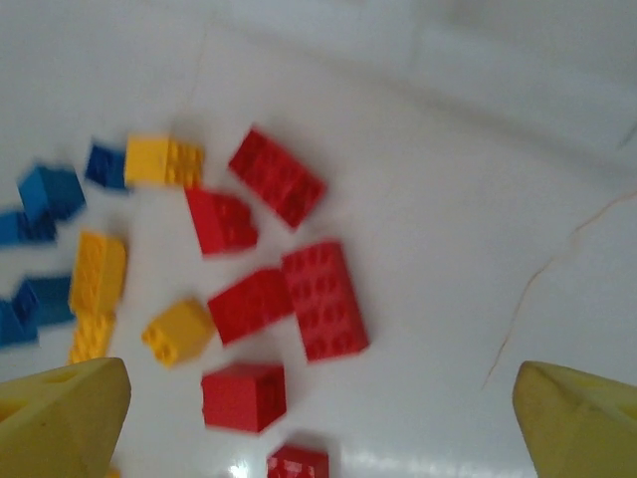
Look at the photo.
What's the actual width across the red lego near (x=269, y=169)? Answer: roughly 1.2 inches
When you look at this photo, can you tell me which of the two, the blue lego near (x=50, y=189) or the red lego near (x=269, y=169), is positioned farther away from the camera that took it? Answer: the blue lego
